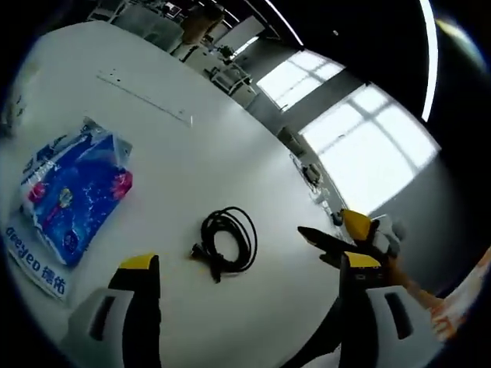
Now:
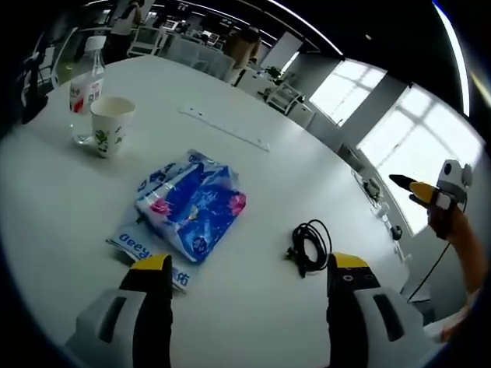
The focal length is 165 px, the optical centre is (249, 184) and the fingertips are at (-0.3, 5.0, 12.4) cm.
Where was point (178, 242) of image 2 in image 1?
[46, 237]
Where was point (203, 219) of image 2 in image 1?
[77, 207]
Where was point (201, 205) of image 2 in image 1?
[76, 188]
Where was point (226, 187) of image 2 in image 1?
[109, 164]
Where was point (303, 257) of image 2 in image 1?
[215, 255]
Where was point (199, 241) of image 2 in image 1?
[70, 237]
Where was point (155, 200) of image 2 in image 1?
[35, 183]
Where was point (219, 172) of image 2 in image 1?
[100, 143]
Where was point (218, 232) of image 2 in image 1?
[94, 224]
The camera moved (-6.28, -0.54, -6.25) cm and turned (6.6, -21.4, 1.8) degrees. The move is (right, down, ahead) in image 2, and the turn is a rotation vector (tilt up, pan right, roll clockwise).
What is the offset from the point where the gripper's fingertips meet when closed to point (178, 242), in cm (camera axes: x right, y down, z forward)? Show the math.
Same point in image 1: (46, 237)
Lens distortion: too large to triangulate
Depth ≈ 15.7 cm
Right of the camera ≈ -7.6 cm
Down from the camera ≈ 6.2 cm
From the fingertips = (right, down, depth) - fingertips = (-7.6, 6.2, 15.7) - (-0.3, 5.0, 12.4) = (-7.3, 1.2, 3.3) cm
Is that point where the fingertips would close? no
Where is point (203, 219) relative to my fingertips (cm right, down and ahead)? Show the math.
Same point in image 1: (77, 207)
Lens distortion: too large to triangulate
Depth ≈ 20.1 cm
Right of the camera ≈ -5.9 cm
Down from the camera ≈ 4.5 cm
From the fingertips = (right, down, depth) - fingertips = (-5.9, 4.5, 20.1) - (-0.3, 5.0, 12.4) = (-5.6, -0.5, 7.7) cm
Is that point where the fingertips would close? no
